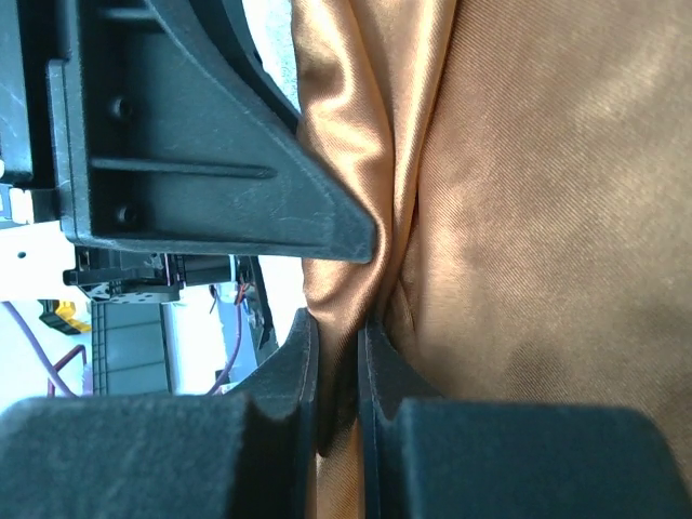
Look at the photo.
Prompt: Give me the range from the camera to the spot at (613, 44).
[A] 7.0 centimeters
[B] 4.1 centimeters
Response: A

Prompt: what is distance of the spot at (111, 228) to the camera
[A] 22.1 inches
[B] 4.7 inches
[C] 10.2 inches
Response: B

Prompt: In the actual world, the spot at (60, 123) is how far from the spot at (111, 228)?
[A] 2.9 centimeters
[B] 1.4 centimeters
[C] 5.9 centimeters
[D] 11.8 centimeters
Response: A

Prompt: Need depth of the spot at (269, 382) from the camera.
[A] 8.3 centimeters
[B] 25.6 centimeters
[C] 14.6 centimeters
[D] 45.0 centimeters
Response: A

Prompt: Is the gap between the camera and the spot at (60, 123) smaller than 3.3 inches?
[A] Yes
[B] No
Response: B

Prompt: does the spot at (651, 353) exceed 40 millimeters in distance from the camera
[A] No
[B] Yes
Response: B

